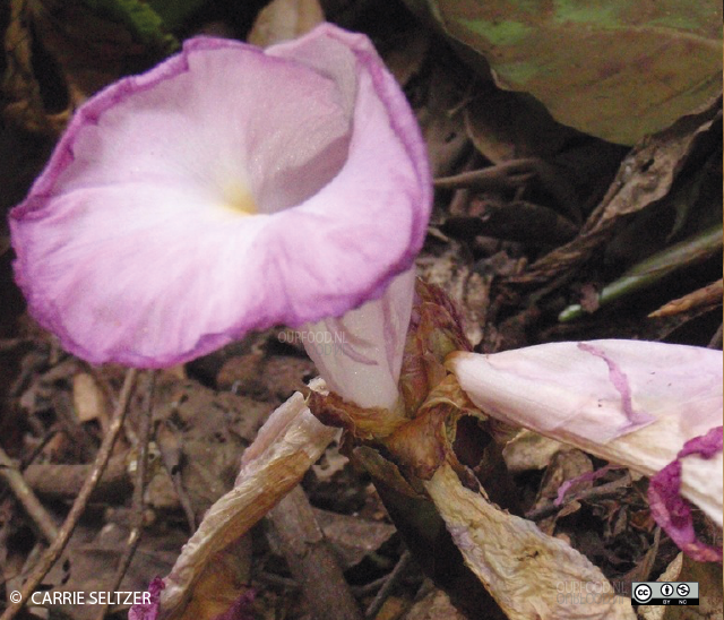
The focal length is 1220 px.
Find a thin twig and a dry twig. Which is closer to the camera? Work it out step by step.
Thin twig: pixel (580, 497), depth ~ 15.3 cm
Dry twig: pixel (137, 490), depth ~ 17.5 cm
Comparison: 15.3 < 17.5
Answer: thin twig
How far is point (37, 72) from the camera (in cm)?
22.1
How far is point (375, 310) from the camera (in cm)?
12.7
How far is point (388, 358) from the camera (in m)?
0.130
